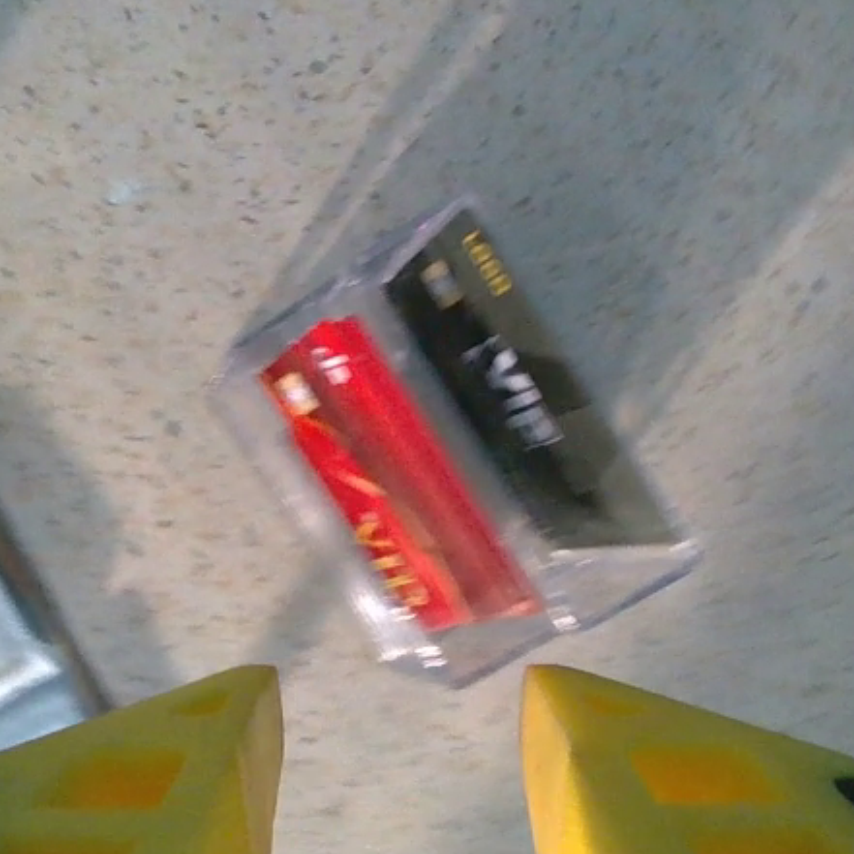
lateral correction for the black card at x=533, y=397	right
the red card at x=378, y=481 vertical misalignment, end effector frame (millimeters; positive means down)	28
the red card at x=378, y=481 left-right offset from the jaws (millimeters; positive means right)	-5
